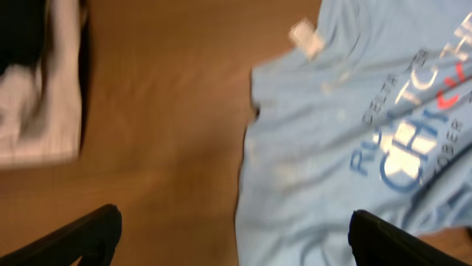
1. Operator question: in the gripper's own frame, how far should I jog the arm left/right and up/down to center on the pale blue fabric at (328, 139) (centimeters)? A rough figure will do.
right by 12; down by 8
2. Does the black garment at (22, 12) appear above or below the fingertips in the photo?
above
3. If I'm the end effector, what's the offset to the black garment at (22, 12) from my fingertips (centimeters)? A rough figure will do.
left by 21; up by 8; forward by 19
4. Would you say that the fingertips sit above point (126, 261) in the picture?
yes
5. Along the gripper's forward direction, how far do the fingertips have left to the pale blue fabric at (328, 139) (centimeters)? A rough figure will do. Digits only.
21
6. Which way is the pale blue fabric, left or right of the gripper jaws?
right
